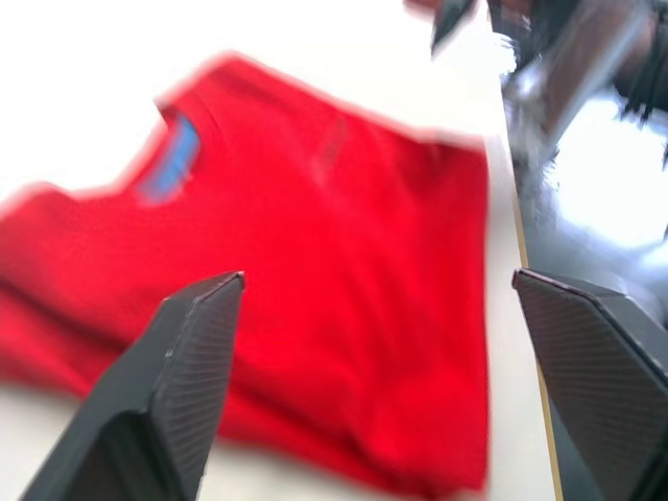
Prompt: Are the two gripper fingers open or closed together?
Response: Open, wide apart

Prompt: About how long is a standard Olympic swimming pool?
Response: 50 metres

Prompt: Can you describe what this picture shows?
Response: A blurry view between two dark gripper fingers shows a red garment with a blue patch lying on a white tabletop, with a shiny grey floor to the right.

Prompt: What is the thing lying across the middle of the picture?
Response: It is a piece of red cloth that looks like a t-shirt.

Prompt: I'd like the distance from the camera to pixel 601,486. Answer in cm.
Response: 6.8 cm

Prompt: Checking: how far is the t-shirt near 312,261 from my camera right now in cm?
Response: 21.3 cm

